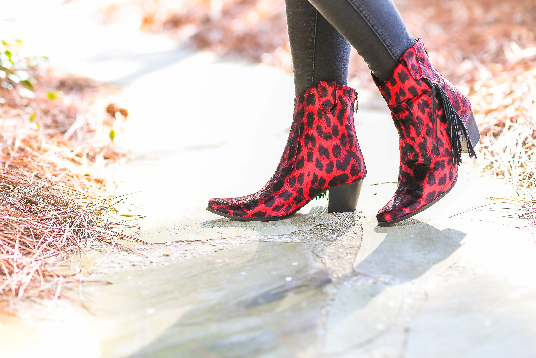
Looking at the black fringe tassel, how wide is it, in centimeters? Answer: 4.4 cm
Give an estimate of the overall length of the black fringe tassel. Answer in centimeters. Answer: 13.1 cm
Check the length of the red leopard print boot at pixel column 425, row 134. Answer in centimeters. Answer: 25.1 cm
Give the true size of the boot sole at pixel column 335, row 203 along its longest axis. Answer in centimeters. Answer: 24.3 cm
